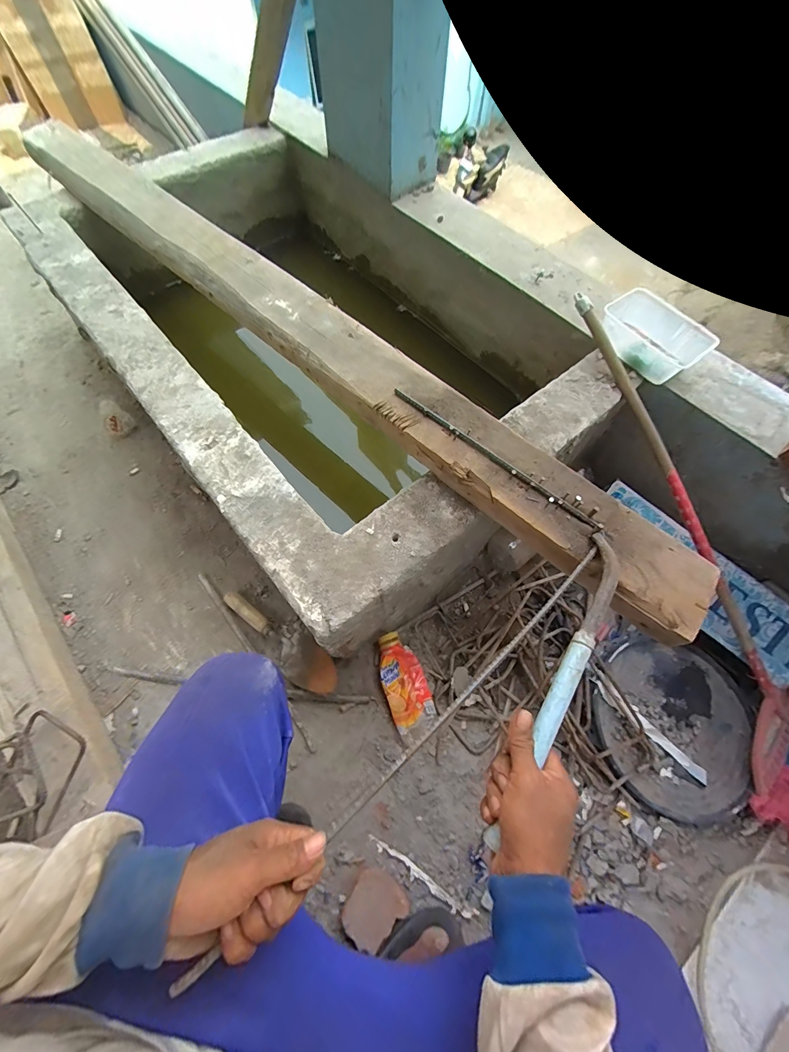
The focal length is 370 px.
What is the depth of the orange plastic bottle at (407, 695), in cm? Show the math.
Edges: (385, 634), (421, 736)
Physical size parallel to the image plane ≈ 19.9 cm
Size in pixels = √((421 - 385)² + (736 - 634)²) = 108 px
Distance from the camera = focal length · physical size / size in pixels = 370 · 19.9 / 108 = 68.2 cm
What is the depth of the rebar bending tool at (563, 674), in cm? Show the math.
Edges: (609, 546), (495, 853)
Physical size parallel to the image plane ≈ 34.2 cm
Size in pixels = √((609 - 495)² + (853 - 546)²) = 327 px
Distance from the camera = focal length · physical size / size in pixels = 370 · 34.2 / 327 = 38.7 cm
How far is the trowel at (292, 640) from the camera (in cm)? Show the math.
Edges: (233, 591), (330, 695)
Physical size parallel to the image plane ≈ 27.0 cm
Size in pixels = √((330 - 233)² + (695 - 591)²) = 142 px
Distance from the camera = focal length · physical size / size in pixels = 370 · 27.0 / 142 = 70.4 cm
